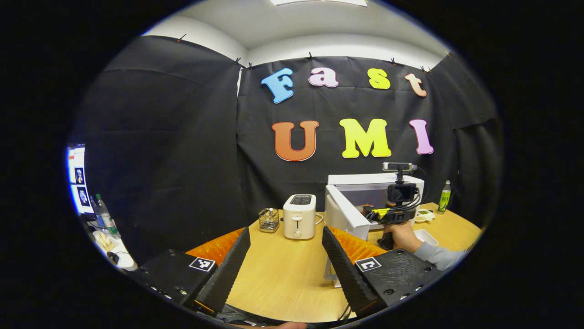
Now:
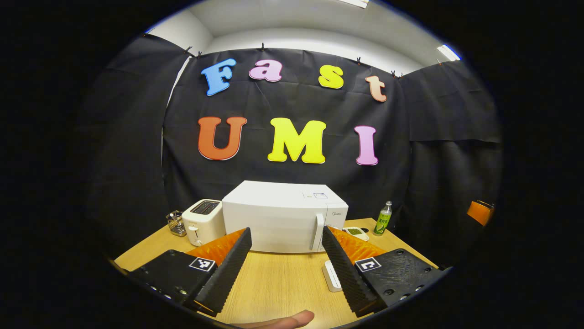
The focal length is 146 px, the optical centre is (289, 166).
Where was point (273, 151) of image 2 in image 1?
[347, 148]
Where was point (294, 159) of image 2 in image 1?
[365, 154]
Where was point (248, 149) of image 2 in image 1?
[323, 149]
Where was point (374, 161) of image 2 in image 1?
[430, 149]
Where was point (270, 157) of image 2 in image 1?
[344, 154]
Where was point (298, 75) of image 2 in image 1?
[351, 80]
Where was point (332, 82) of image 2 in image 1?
[381, 84]
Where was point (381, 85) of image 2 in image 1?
[418, 81]
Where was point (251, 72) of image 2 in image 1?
[310, 80]
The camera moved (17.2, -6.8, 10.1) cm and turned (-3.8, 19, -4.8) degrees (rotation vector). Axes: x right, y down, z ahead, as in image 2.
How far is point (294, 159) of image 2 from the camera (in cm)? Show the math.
Same point in image 1: (365, 154)
Lens distortion: too large to triangulate
Depth ≈ 84.3 cm
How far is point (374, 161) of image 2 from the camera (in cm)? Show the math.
Same point in image 1: (430, 149)
Lens distortion: too large to triangulate
Depth ≈ 85.0 cm
